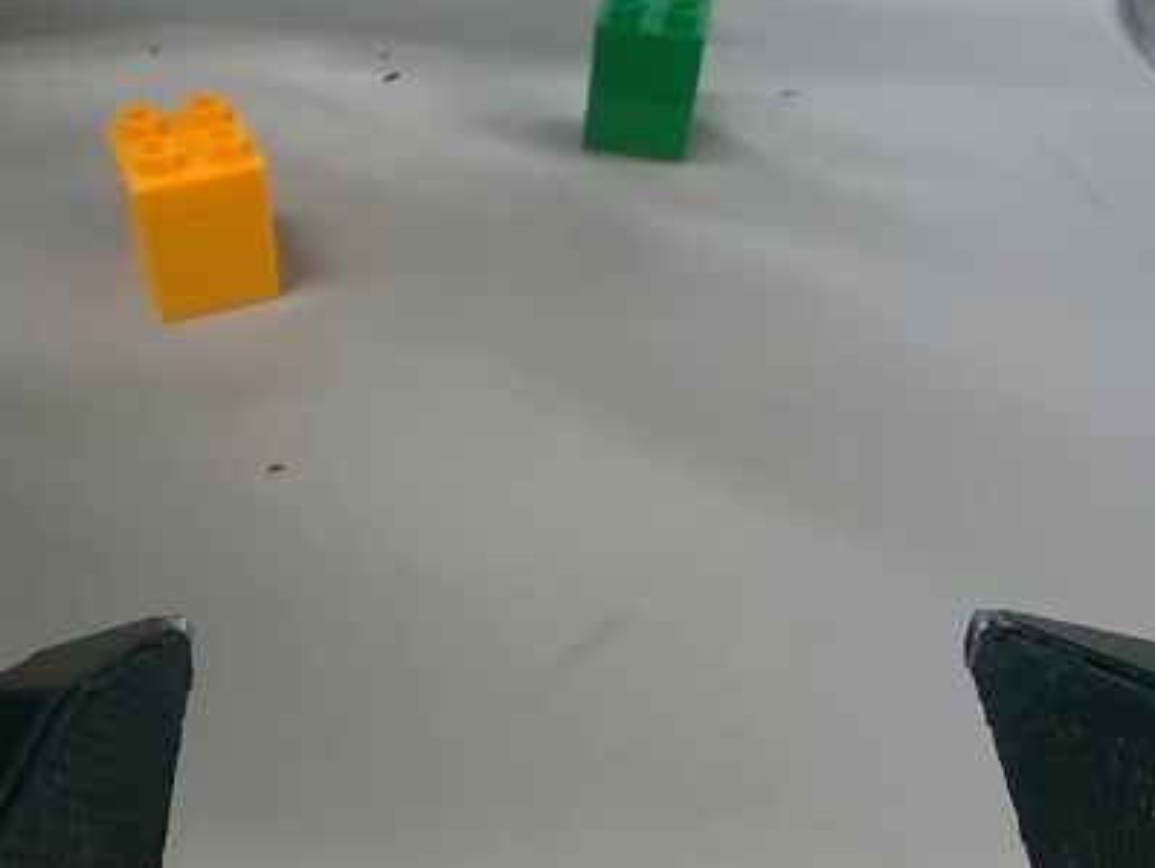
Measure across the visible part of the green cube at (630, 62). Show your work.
Actual span ≈ 2.7 cm
Edges: (592, 57), (698, 71)
Apparent span = √((698 − 592)² + (71 − 57)²) = 107 px
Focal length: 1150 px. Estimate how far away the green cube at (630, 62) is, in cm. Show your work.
Depth = focal length × actual span ÷ apparent span = 1150 × 2.7 ÷ 107 = 29.0 cm
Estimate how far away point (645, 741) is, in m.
0.189
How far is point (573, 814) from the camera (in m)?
0.179
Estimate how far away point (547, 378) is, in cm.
24.7
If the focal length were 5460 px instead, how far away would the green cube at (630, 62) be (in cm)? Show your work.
Depth = focal length × actual span ÷ apparent span = 5460 × 2.7 ÷ 107 = 137.8 cm
